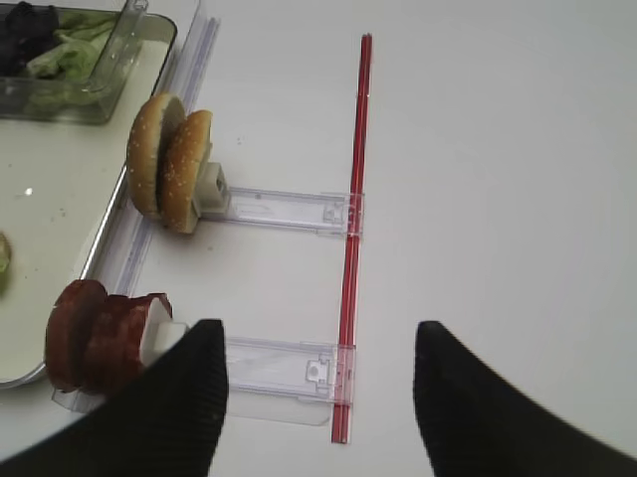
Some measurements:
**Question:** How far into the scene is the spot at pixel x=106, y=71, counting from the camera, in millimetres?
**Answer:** 430 millimetres

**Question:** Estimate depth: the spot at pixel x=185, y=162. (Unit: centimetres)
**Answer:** 32.1 centimetres

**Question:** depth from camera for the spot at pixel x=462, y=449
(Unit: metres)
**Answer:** 0.085 metres

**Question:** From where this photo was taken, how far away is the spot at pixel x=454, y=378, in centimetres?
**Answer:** 8.9 centimetres

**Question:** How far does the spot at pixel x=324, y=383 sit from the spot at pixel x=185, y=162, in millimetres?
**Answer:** 173 millimetres

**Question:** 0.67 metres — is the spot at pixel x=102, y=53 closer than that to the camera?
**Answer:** Yes

